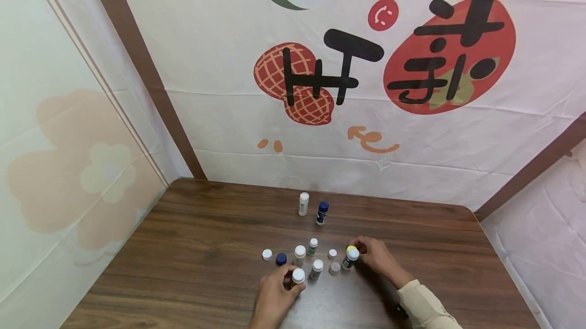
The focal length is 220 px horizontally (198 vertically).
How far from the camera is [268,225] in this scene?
0.641 meters

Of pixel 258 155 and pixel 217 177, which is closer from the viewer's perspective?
pixel 258 155

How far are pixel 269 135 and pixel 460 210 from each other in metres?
0.677

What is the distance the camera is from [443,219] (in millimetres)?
696

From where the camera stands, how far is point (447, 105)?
0.502 metres

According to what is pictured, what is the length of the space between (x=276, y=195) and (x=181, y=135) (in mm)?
345

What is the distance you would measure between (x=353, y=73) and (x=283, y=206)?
46.5cm

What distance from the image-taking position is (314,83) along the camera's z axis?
47.6 cm

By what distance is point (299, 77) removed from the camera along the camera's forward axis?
46.5cm

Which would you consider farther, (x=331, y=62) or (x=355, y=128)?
(x=355, y=128)

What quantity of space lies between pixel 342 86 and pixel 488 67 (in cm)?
28.5

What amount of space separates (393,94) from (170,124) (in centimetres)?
56.2

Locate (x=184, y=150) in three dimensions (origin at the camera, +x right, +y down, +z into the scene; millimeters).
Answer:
(-351, -45, 649)

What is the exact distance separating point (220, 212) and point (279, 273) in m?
0.322

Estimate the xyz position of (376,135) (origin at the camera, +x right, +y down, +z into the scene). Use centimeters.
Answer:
(18.9, -8.2, 57.0)

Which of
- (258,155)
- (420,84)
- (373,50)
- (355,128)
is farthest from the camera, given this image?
(258,155)

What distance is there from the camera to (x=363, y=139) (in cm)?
58.4

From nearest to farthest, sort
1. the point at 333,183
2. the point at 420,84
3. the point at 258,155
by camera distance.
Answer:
the point at 420,84 < the point at 258,155 < the point at 333,183

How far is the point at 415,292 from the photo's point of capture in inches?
16.26

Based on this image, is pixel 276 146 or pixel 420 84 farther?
pixel 276 146

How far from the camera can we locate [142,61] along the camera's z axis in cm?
45.4

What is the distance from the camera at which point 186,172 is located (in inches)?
29.39

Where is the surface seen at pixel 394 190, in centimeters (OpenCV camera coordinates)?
(29.7, 9.8, 71.9)
